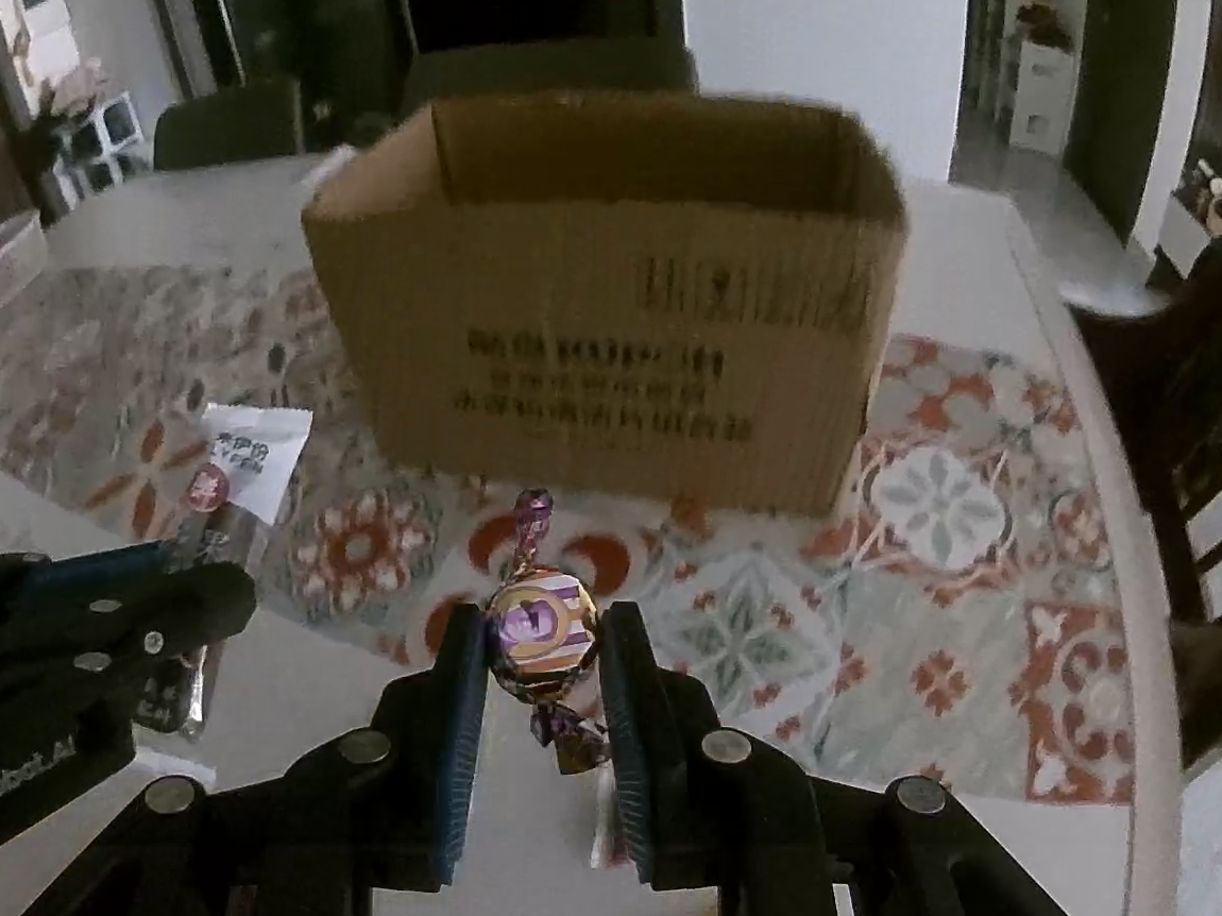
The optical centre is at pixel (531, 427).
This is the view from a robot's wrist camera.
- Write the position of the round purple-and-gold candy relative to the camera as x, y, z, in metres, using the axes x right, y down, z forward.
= (0.000, 0.027, 0.105)
